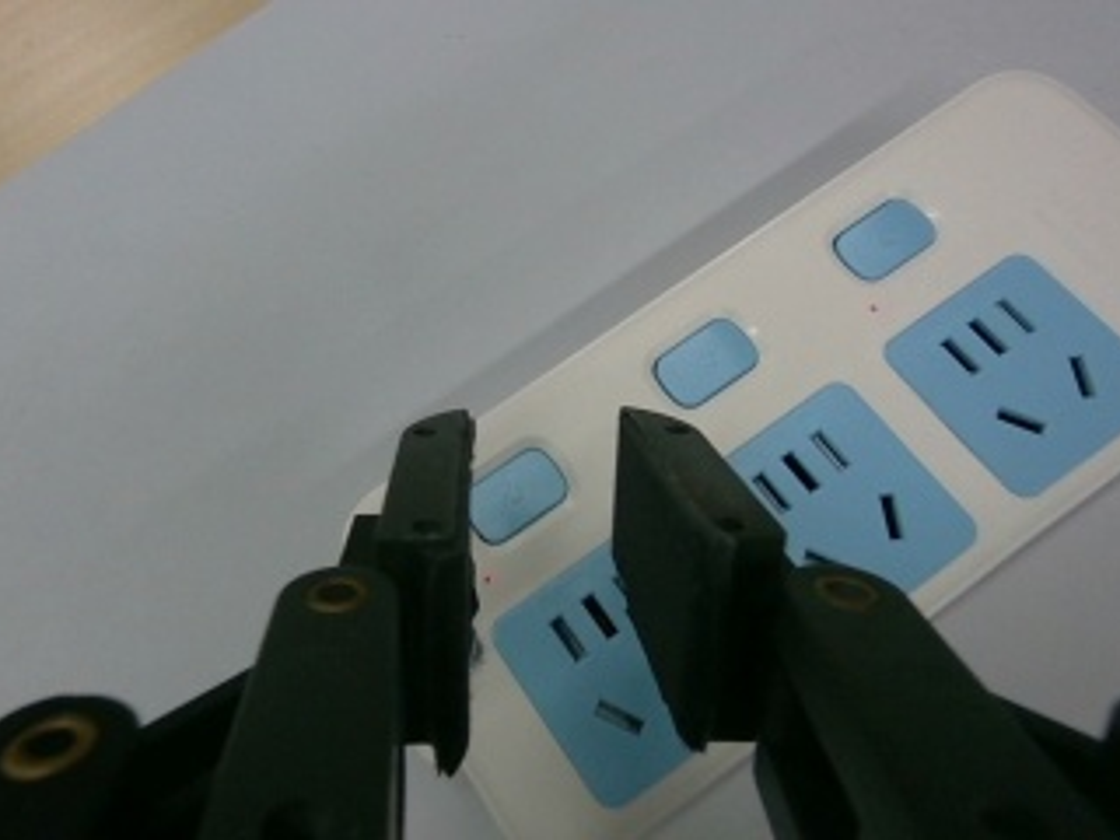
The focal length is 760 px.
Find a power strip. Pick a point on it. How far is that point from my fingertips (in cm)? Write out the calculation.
Where the fingertips would meet: at (547, 470), depth: about 11.4 cm
Power strip: at (943, 348), depth: about 13.4 cm
Ahead = object depth - fingertip depth = 13.4 - 11.4 = 2.0 cm
Right of the fingertips: about 7.2 cm
Down from the fingertips: about -2.0 cm
Distance = sqrt(ahead^2 + right^2 + down^2) = sqrt(2.0^2 + 7.2^2 + (-2.0)^2) = 7.7 cm
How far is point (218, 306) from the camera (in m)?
0.187
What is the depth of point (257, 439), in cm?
17.5
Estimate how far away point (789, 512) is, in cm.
12.8
